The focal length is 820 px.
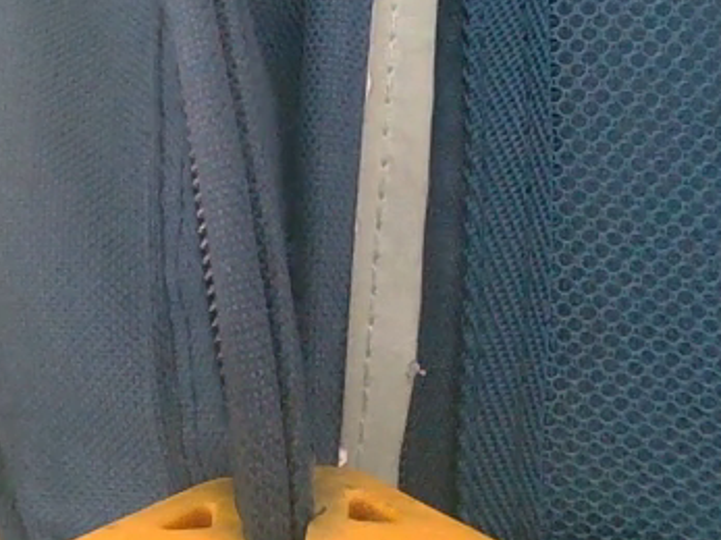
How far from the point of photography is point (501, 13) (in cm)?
10.5

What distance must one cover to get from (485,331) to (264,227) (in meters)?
0.038

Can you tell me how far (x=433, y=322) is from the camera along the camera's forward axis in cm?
10.4

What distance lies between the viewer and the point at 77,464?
0.105 m

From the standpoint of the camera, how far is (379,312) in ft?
0.329

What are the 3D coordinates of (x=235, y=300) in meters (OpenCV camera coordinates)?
(-0.012, 0.003, 0.076)

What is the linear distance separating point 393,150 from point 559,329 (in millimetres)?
31

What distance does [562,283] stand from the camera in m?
0.107

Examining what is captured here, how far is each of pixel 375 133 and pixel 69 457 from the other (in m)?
0.058

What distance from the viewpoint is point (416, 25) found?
0.101 m

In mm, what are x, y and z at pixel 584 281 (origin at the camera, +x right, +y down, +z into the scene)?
(28, 1, 106)

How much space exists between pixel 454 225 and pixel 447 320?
1.2cm

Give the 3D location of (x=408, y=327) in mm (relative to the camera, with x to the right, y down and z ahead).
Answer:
(6, 7, 101)

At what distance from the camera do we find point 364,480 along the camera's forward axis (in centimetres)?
9.0

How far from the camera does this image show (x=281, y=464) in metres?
0.076

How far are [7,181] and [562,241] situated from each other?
74mm

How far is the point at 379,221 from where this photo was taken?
0.327ft
